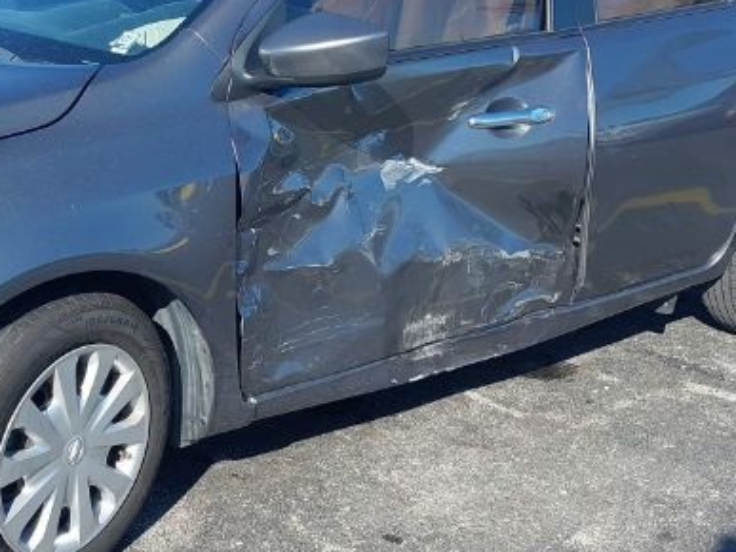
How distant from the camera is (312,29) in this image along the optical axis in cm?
319

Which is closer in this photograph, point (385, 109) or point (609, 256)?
point (385, 109)

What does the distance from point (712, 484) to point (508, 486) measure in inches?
24.2

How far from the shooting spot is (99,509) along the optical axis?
10.5ft

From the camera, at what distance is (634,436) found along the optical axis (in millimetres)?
4324

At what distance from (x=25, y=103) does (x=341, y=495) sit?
1.45 m

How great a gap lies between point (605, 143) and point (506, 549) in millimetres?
1283

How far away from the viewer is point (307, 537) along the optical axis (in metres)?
3.53

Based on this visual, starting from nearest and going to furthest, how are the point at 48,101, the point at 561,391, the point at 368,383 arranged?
the point at 48,101
the point at 368,383
the point at 561,391

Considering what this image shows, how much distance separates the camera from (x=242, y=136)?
3231 mm

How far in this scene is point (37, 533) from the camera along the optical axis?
3.05 meters

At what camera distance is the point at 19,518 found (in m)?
3.00

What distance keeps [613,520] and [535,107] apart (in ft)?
3.83

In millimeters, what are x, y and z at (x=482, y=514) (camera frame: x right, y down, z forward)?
(301, 642, 3724)

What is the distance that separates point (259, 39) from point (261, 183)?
0.36 metres

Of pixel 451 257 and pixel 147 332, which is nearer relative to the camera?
pixel 147 332

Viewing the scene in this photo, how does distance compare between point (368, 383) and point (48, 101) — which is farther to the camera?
point (368, 383)

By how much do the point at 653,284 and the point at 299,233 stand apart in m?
1.63

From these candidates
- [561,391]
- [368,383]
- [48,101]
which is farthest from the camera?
[561,391]

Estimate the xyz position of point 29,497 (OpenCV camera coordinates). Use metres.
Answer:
(-0.77, 0.51, 3.00)

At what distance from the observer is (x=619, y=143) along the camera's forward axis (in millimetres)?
4162

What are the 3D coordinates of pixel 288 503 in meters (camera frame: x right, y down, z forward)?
(-0.22, 0.62, 3.69)

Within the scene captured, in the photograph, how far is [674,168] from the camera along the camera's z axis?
4.40 m
